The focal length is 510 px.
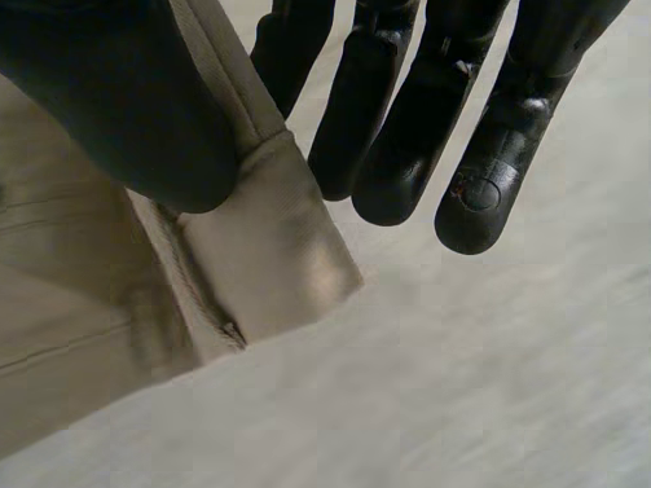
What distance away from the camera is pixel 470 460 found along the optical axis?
609mm

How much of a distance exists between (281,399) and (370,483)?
0.462ft

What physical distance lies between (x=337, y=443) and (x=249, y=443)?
0.330 feet

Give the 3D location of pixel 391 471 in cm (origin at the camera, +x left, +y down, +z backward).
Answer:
(-7.6, 26.4, -59.3)

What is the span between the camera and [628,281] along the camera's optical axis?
650 millimetres

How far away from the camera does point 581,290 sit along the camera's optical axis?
2.110ft

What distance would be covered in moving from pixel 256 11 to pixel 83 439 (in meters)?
0.530

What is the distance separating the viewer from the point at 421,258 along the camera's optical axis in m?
0.622

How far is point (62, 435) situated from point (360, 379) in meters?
0.336

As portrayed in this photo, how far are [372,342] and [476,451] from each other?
180 millimetres

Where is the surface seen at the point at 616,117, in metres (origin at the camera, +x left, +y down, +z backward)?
(-0.375, -0.163, -0.659)

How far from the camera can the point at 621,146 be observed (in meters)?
0.659

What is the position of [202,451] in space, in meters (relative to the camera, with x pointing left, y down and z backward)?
(0.137, 0.231, -0.566)

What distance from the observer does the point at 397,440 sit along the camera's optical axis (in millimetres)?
598

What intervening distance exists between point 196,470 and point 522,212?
0.490 metres

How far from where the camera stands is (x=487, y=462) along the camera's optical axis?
0.611 metres

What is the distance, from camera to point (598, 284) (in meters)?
0.646

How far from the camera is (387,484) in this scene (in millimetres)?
590
